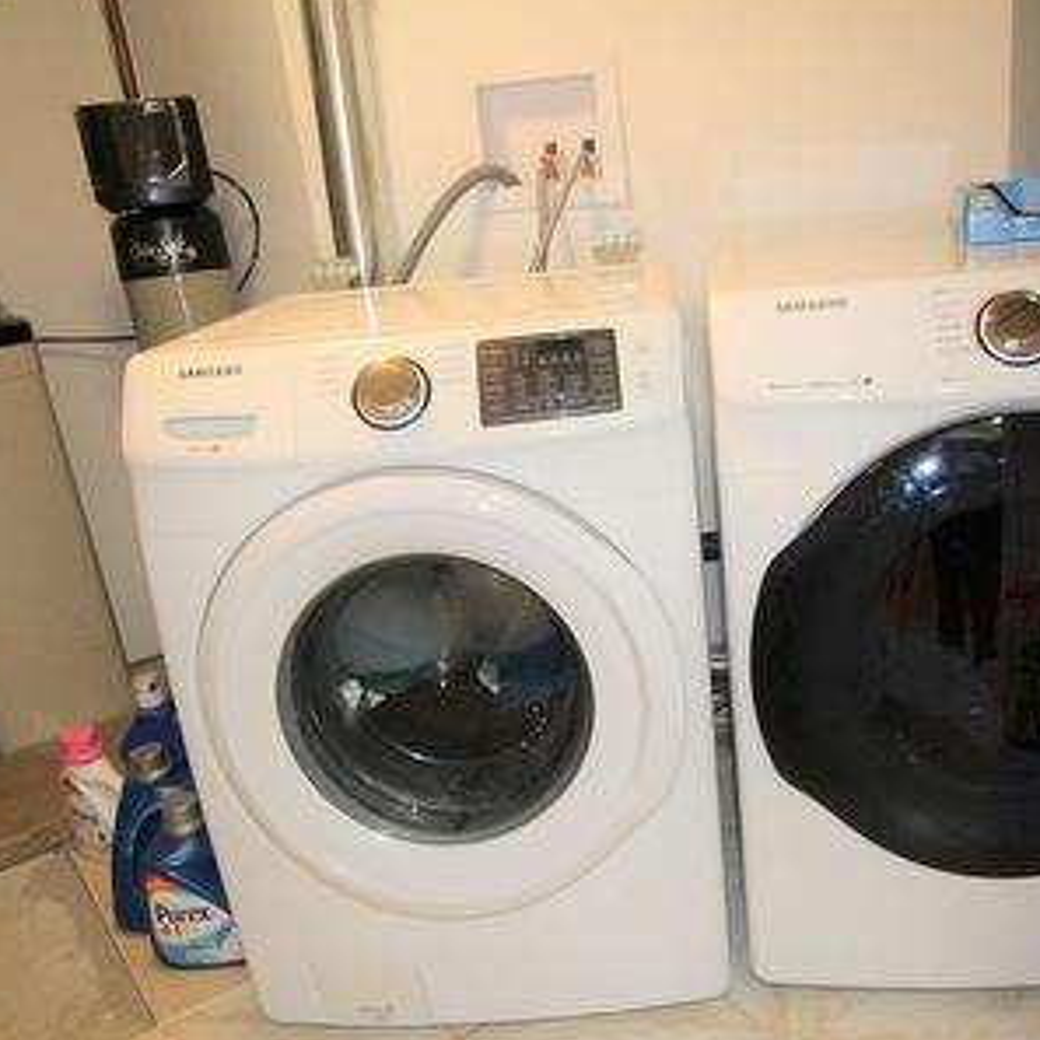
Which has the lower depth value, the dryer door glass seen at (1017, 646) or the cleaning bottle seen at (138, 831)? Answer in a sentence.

Of the two, the dryer door glass seen at (1017, 646) and the cleaning bottle seen at (138, 831), the one nearest the camera is the dryer door glass.

